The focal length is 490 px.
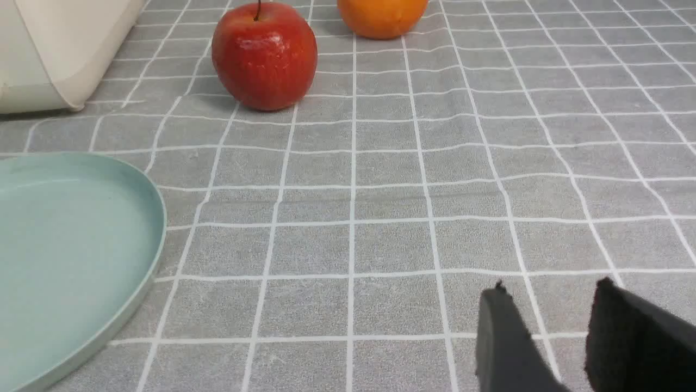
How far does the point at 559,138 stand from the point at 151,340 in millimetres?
295

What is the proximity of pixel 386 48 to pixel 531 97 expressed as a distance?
0.149 meters

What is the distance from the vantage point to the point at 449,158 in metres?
0.346

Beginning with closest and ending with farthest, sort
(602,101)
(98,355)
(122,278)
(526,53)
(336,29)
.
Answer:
(98,355) < (122,278) < (602,101) < (526,53) < (336,29)

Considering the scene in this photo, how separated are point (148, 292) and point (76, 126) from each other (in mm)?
186

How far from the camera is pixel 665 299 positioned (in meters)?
0.253

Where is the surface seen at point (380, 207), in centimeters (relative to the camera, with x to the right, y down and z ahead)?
(1.4, 0.1, 31.1)

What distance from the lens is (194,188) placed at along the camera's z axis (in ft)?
1.082

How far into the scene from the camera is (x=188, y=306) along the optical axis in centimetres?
26.0

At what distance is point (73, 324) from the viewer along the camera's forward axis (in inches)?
9.91

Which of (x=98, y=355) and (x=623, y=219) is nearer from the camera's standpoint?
(x=98, y=355)

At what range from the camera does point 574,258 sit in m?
0.275

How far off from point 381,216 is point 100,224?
172mm

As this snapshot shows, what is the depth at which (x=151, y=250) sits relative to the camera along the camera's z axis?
0.923 feet

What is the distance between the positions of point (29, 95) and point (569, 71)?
0.431m

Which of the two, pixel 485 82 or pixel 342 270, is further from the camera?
pixel 485 82

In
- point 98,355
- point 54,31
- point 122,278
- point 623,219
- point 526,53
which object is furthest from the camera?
point 526,53

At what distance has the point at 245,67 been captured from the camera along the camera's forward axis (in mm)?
359

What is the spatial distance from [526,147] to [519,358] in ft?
0.949

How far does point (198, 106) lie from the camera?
0.400 metres

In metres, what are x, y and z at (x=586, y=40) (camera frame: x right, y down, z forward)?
(0.218, -0.157, 0.472)

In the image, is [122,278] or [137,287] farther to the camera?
[122,278]

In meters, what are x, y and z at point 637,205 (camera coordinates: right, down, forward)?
(0.171, 0.000, 0.304)
